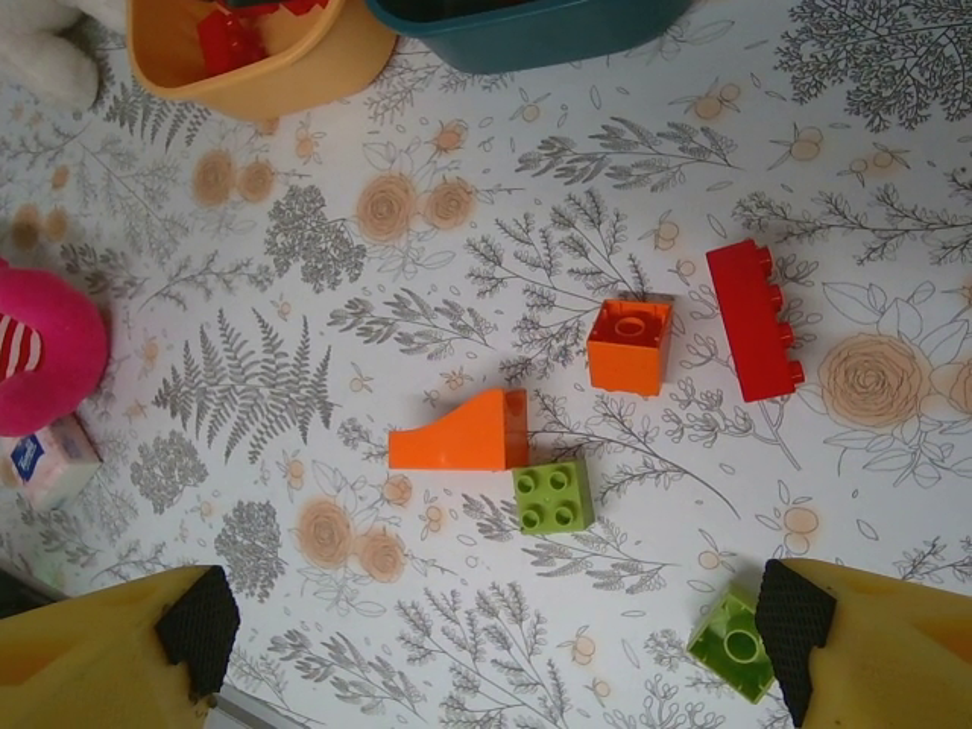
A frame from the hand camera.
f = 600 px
**Question:** Does the red brick at (754,319) appear somewhere other than left of the photo's centre?
**Answer:** yes

**Question:** Is it wrong to say the orange cube at (629,345) isn't to the left of the orange slope at (456,436)?
**Answer:** no

**Question:** If a robot misplaced the small card at (61,463) onto the orange slope at (456,436)'s location, which direction in the image fixes it, right or left?
**Answer:** left

**Question:** Held up as a printed transparency and seen from its reverse side, which side of the red brick at (754,319) would the small card at (61,463) be on, left or right?
**Answer:** right

**Question:** Considering only the orange cube at (629,345) and the small card at (61,463), is the orange cube at (629,345) in the background or the foreground?
**Answer:** the foreground

